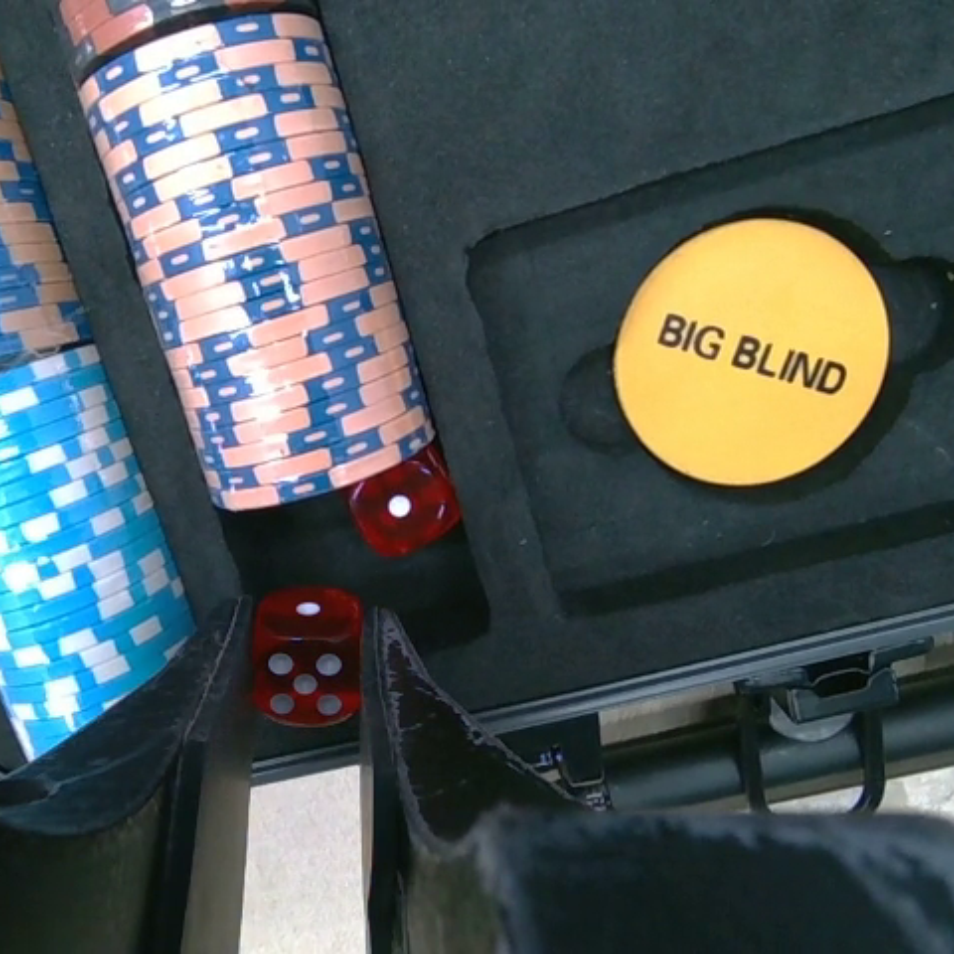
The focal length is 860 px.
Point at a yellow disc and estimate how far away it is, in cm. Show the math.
Pixel: (750, 358)
Opposite edges: (690, 476), (813, 229)
Apparent span = sqrt((813 - 690)**2 + (476 - 229)**2) = 276 px
Physical span ~ 4.7 cm
Depth = focal length * physical span / apparent span = 860 * 4.7 / 276 = 14.6 cm
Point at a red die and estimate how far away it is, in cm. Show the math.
Pixel: (305, 631)
Opposite edges: (308, 587), (308, 726)
Apparent span = 726 - 587 = 139 px
Physical span ~ 2.3 cm
Depth = focal length * physical span / apparent span = 860 * 2.3 / 139 = 14.2 cm
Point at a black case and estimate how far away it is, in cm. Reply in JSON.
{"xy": [581, 128], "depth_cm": 13.1}
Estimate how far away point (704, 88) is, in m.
0.13
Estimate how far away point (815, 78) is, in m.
0.13
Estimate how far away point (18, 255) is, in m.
0.14
